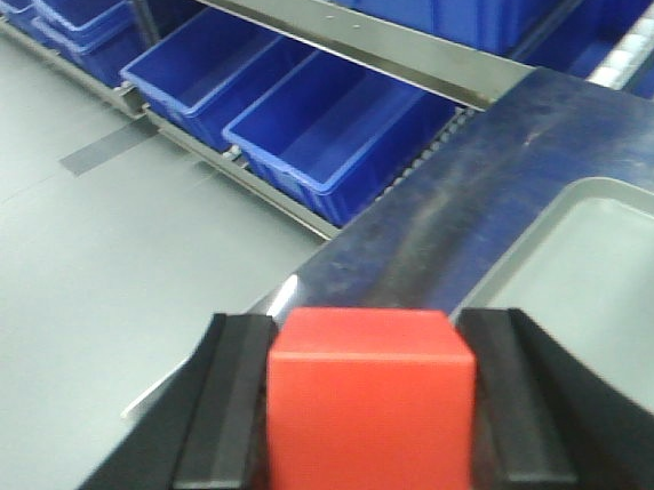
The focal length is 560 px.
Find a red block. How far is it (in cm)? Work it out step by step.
Pixel: (372, 386)
Edges: (268, 399), (472, 399)
Span in pixels = 472 − 268 = 204 px
Physical span ≈ 3.1 cm
Depth = focal length × physical span ÷ span in pixels = 560 × 3.1 ÷ 204 = 8.5 cm
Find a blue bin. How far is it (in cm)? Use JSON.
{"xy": [339, 127], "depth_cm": 140.2}
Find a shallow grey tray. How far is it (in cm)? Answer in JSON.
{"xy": [621, 270], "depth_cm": 39.7}
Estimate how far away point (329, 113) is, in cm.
144.1
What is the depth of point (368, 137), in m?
1.36
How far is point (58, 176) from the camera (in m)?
1.78
